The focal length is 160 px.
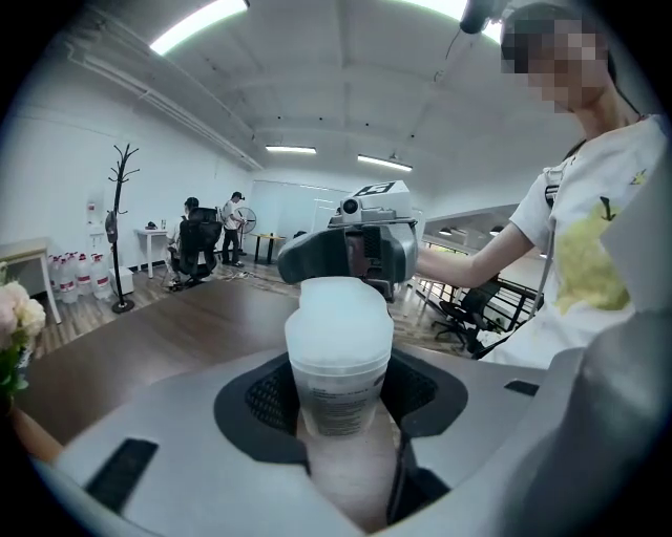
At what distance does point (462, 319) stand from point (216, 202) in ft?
16.968

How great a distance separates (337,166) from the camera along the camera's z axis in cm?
396.5

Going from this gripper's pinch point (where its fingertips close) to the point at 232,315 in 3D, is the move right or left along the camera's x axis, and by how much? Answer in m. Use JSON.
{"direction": "left", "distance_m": 0.370}

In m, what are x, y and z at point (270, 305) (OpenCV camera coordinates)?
(-0.272, 0.157, 0.607)

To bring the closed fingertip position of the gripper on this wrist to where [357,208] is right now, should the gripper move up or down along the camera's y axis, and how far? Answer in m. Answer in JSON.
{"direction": "up", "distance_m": 0.116}

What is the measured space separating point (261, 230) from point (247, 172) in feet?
5.874

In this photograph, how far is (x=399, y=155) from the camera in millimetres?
3493

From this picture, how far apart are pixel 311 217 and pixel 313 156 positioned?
5.812 feet

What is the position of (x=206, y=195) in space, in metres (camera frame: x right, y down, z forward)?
(-2.873, -1.573, 2.723)

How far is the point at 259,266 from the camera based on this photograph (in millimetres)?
3358

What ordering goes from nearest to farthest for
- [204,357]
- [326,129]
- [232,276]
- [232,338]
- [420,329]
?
[204,357]
[232,338]
[420,329]
[232,276]
[326,129]

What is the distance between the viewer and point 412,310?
8.762ft

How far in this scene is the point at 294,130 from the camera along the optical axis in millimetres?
2939

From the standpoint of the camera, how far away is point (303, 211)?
13.755 feet

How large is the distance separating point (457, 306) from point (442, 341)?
1.764 ft

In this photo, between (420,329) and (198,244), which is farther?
(420,329)

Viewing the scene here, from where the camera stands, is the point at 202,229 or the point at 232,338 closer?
the point at 232,338

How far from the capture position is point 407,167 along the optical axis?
9.340 ft

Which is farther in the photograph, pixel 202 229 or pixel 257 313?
pixel 202 229

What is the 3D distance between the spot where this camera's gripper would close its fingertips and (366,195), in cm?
14.5

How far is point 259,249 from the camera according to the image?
4178 mm

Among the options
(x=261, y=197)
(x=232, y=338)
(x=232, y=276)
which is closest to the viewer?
(x=232, y=338)

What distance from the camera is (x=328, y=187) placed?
4.082 meters

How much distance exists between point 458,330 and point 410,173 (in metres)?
4.119

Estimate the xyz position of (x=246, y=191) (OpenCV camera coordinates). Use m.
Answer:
(-2.632, -2.193, 3.964)

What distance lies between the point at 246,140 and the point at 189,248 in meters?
3.607

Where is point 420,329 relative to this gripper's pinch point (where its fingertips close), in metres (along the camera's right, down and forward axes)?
(1.177, 0.846, 1.925)
